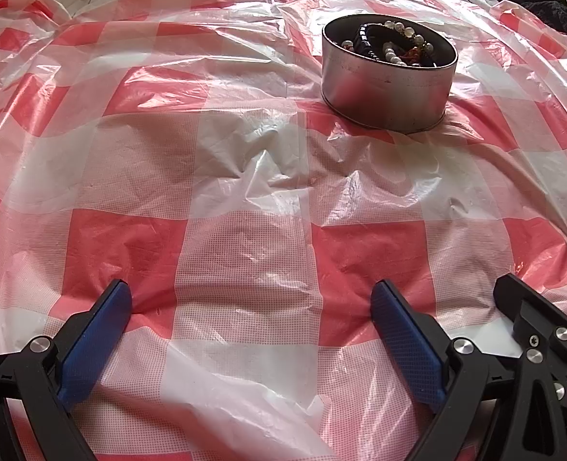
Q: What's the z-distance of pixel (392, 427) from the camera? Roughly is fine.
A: about 8cm
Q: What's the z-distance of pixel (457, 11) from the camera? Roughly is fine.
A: about 32cm
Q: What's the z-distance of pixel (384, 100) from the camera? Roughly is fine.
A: about 16cm
